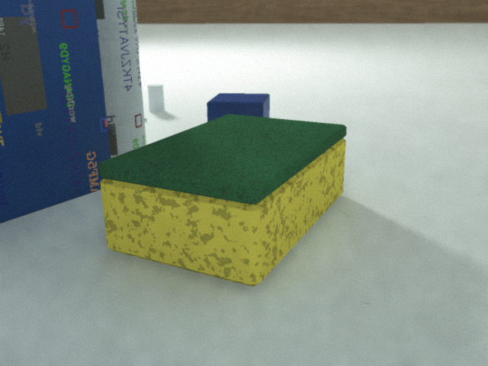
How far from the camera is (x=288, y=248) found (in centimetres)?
20.2

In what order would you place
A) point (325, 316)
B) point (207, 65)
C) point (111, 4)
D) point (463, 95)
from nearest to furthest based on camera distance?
point (325, 316), point (111, 4), point (463, 95), point (207, 65)

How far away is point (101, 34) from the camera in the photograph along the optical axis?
11.97 inches

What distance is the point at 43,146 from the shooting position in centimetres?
24.6

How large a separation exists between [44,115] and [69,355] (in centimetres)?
13.7

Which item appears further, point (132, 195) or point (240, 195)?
point (132, 195)

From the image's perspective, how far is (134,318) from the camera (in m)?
0.16

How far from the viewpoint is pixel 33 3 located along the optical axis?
229 millimetres

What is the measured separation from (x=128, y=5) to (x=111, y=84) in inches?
1.97

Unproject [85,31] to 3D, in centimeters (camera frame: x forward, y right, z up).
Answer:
(25.3, -8.0, 7.7)

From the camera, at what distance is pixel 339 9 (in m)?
3.29

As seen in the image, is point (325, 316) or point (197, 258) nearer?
point (325, 316)

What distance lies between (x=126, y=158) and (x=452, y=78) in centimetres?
62.7

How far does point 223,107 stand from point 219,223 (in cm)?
16.6

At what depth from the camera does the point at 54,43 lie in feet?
0.79

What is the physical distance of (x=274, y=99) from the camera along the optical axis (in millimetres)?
556

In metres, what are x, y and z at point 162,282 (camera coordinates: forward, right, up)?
(0.185, -0.030, -0.037)
